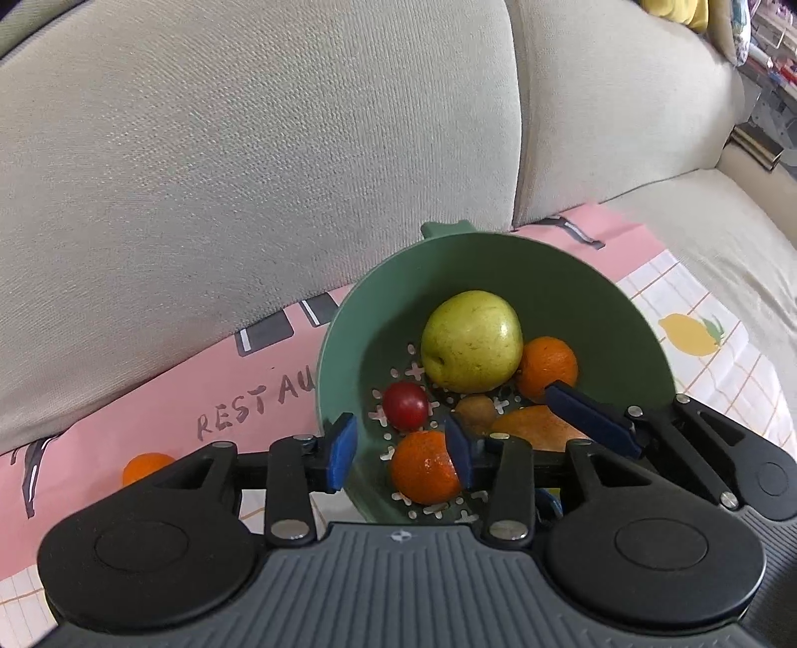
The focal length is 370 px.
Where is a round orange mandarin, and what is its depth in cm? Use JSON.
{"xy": [423, 474], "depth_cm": 18.2}
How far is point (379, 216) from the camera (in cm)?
28.5
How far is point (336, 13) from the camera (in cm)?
18.2
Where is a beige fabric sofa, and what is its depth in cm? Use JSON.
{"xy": [249, 175], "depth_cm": 21.6}
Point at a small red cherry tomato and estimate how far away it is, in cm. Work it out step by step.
Pixel: (405, 405)
Opposite edges: (383, 410), (428, 402)
Apparent span = sqrt((428 - 383)^2 + (410 - 402)^2) = 46 px
Physical span ≈ 2.8 cm
Depth = focal length * physical span / apparent span = 370 * 2.8 / 46 = 22.5 cm
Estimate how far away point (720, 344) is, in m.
0.268
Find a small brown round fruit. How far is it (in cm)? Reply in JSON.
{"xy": [475, 411], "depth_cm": 21.6}
